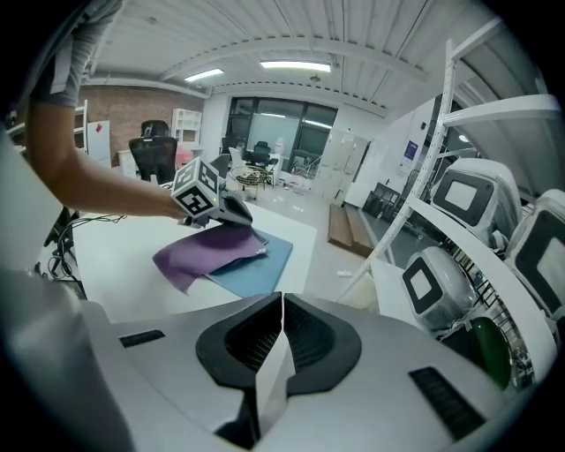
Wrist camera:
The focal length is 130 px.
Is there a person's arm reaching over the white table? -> Yes, a bare arm reaches in over the table from the left.
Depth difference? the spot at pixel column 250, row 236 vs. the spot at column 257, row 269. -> 6.3 cm
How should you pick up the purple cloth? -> Pinch it gently by an edge or corner and lift it slowly so it doesn't bunch up or drag other things along.
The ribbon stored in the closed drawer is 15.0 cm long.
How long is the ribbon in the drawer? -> The ribbon in the drawer is 15.0 cm long.
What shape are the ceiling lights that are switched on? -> Long, thin rectangles
